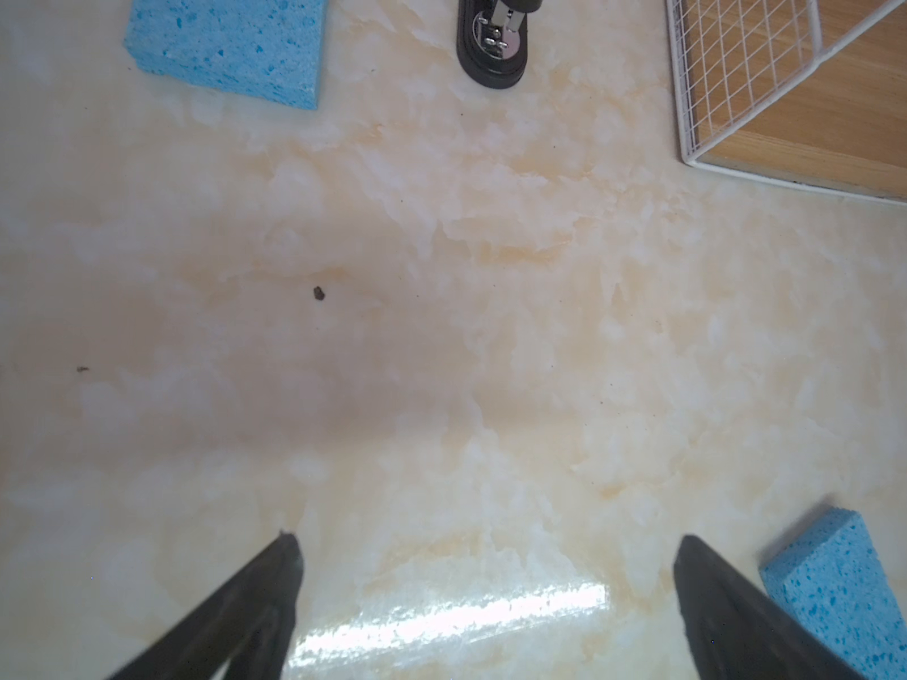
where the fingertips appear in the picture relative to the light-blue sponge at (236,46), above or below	below
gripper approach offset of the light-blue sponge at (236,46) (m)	0.15
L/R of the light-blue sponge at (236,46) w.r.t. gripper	left
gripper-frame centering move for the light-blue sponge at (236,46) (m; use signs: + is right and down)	-0.11, -0.12
